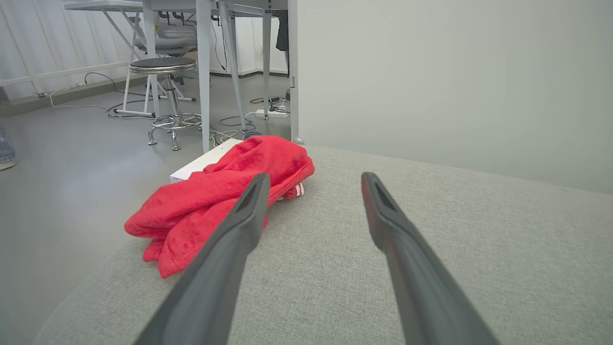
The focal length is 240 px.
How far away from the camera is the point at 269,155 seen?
30.0cm

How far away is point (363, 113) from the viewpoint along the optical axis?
718 millimetres

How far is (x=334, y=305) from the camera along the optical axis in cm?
22.4

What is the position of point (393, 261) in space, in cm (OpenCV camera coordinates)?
(2.7, 3.0, 7.1)

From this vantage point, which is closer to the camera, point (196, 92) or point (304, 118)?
point (304, 118)

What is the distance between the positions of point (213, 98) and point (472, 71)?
218.7 cm

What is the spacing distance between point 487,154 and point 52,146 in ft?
7.33

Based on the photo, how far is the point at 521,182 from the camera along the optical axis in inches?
16.28

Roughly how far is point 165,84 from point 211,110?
64.4 centimetres

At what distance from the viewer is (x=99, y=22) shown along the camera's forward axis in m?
2.35

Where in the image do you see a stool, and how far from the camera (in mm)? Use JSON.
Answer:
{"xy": [172, 94], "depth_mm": 1315}

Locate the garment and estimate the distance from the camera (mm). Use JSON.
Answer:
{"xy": [225, 191], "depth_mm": 273}

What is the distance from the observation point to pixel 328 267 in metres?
0.26

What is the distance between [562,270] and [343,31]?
64.2 centimetres

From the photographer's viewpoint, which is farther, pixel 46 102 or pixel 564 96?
pixel 46 102

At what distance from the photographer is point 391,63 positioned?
61.9 cm

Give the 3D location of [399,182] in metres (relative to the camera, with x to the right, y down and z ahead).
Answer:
(0.158, 0.032, 0.395)

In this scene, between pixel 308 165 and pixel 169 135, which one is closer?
pixel 308 165

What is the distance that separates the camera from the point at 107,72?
2.53m
